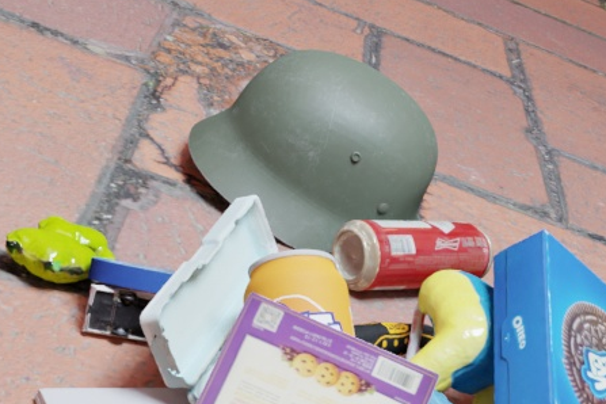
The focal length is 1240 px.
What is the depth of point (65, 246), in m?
0.99
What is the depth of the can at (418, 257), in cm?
121.8
